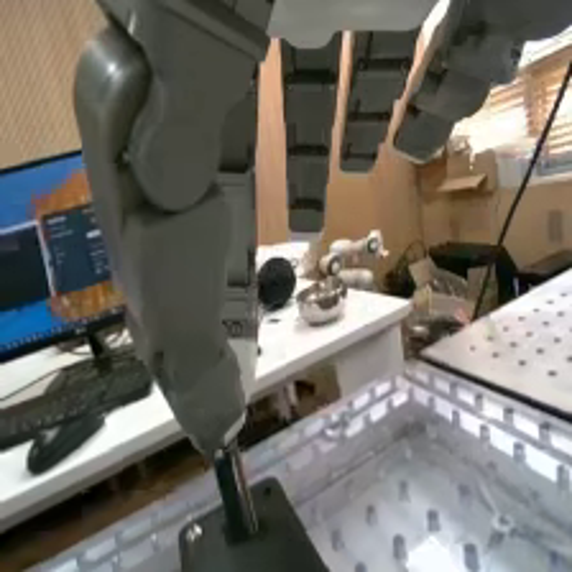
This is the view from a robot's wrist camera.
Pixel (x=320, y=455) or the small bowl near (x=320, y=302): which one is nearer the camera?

pixel (x=320, y=455)

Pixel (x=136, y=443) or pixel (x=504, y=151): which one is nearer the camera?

pixel (x=136, y=443)

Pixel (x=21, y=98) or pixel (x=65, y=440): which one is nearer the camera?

pixel (x=65, y=440)

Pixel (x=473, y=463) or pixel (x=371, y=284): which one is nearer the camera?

pixel (x=473, y=463)

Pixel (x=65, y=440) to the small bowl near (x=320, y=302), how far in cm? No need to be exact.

around 48 cm

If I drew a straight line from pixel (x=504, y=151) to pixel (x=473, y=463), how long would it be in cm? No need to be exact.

around 290 cm

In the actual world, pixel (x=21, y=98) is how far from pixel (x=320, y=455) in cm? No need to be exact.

around 274 cm

